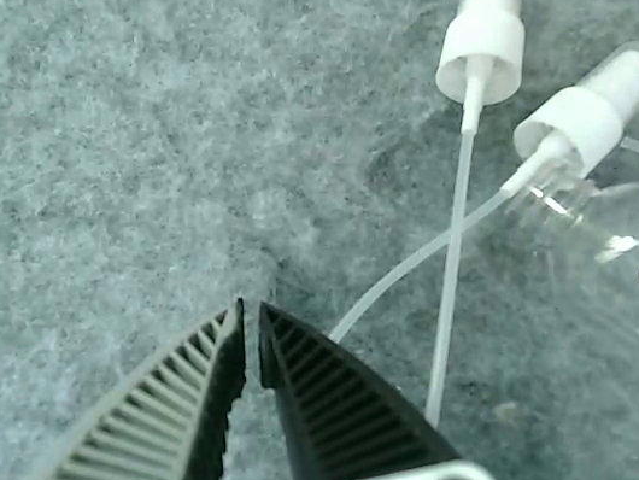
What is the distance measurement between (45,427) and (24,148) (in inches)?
3.04

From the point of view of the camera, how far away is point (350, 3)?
0.16 metres

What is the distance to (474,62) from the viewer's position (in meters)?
0.14

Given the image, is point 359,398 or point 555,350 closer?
point 359,398

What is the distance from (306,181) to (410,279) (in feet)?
0.13

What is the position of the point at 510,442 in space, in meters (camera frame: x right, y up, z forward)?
(0.048, -0.051, 0.136)

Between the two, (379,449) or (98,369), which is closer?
(379,449)

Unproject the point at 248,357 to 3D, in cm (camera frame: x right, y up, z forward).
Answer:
(-1.8, -3.1, 14.0)

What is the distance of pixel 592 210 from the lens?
14.9 cm

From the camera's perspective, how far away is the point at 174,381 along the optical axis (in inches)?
4.01

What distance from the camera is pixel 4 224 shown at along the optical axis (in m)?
0.15

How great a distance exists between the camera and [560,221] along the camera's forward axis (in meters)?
0.15

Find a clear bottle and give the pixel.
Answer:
[625, 268]

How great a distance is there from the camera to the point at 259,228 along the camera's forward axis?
5.85 inches

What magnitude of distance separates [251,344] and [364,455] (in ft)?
0.20

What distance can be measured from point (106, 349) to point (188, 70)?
0.08m

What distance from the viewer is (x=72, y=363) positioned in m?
0.14
